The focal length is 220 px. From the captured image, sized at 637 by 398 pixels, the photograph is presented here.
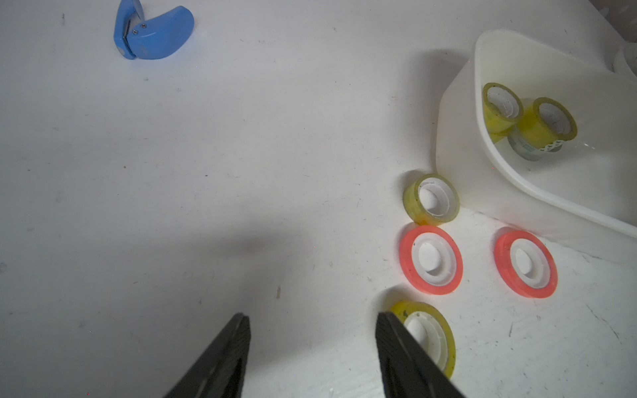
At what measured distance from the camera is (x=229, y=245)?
0.540ft

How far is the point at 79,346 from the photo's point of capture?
131mm

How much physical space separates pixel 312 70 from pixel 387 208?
157 mm

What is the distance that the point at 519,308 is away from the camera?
18.8 cm

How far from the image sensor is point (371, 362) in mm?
155

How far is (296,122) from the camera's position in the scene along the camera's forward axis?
0.213m

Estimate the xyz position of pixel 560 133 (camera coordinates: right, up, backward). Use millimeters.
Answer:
(243, 57, -220)

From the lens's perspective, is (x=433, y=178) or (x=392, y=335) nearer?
(x=392, y=335)

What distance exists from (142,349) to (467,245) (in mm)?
254

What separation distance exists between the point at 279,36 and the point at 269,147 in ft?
0.447

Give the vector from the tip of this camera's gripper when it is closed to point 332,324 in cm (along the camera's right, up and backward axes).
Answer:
(1.3, -3.6, -6.3)

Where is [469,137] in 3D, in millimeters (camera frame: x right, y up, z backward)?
(117, 41, -169)

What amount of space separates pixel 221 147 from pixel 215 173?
2.3 centimetres

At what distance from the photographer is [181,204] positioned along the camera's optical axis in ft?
0.554

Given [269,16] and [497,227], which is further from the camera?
[269,16]

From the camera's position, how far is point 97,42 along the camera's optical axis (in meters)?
0.205

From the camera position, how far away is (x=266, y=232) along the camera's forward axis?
0.172 meters

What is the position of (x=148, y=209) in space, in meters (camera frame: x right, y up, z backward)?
(-0.122, -0.010, -0.164)

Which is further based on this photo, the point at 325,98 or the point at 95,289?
the point at 325,98

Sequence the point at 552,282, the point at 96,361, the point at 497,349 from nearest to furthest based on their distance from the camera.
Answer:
the point at 96,361, the point at 497,349, the point at 552,282

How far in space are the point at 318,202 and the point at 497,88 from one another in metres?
0.212

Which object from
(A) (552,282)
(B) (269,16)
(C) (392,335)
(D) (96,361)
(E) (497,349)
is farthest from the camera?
(B) (269,16)

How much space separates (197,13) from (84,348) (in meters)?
0.287

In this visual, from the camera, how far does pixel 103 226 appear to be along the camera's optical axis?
0.155 meters

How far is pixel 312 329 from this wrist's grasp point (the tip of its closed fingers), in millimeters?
71

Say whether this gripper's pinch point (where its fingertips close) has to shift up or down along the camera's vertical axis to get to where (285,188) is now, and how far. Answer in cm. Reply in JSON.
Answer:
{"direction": "up", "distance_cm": 5.6}

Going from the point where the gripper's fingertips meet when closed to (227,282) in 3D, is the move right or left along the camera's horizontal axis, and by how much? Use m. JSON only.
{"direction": "left", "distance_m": 0.061}
